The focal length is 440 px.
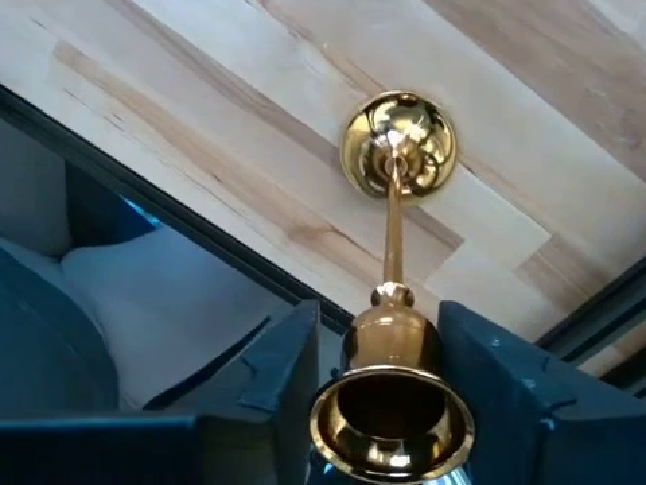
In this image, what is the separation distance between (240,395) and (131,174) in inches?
10.85

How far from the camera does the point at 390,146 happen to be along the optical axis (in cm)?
24.2

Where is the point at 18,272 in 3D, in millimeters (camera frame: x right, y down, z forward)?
(-369, 37, 546)

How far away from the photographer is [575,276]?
10.98 inches

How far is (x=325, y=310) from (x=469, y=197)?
0.438ft

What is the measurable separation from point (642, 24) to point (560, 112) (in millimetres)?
53

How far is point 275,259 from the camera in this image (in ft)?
1.042

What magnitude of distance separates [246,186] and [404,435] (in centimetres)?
22.5

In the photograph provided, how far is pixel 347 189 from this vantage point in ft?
0.916

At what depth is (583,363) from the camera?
0.968 ft

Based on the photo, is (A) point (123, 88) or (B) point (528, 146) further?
(A) point (123, 88)

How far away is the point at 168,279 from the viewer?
57.9cm

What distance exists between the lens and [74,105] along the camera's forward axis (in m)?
0.286

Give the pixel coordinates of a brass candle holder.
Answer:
(396, 270)

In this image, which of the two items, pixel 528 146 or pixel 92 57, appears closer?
pixel 528 146

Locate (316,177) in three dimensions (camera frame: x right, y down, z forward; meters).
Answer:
(-0.003, -0.041, 0.279)

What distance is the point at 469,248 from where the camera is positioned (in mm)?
284

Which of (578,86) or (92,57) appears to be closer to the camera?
(578,86)
